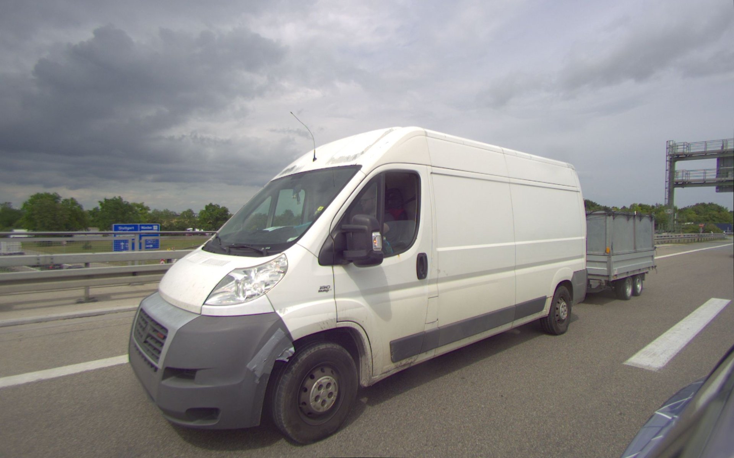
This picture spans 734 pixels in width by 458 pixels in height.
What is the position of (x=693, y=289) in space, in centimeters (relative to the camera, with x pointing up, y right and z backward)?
(-145, 771, -883)

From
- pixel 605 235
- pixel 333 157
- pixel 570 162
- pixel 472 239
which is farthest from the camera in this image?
pixel 605 235

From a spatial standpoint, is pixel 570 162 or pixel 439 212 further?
pixel 570 162

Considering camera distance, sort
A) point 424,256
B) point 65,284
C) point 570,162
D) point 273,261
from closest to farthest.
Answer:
1. point 273,261
2. point 424,256
3. point 570,162
4. point 65,284

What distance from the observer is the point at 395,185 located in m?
3.84

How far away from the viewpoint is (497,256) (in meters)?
4.08

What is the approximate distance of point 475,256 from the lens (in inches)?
150

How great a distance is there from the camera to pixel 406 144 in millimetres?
3463

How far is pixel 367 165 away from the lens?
11.3ft

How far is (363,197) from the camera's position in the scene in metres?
3.09

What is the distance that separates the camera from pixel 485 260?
3.95 metres

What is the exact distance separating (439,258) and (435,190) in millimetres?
620

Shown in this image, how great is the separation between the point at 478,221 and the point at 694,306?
5.96 metres

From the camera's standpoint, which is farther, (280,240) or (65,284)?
(65,284)

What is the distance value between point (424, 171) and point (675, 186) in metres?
51.6

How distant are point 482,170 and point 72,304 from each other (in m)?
6.88

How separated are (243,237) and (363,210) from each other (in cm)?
176

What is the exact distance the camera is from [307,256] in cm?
282

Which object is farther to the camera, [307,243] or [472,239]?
[472,239]

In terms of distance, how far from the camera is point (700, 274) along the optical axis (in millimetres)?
11650

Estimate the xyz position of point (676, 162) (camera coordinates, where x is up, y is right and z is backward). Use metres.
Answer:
(6.56, 34.53, -41.74)

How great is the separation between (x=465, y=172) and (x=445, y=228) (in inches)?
26.5

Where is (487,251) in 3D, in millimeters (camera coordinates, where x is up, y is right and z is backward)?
(-271, 1307, -3966)
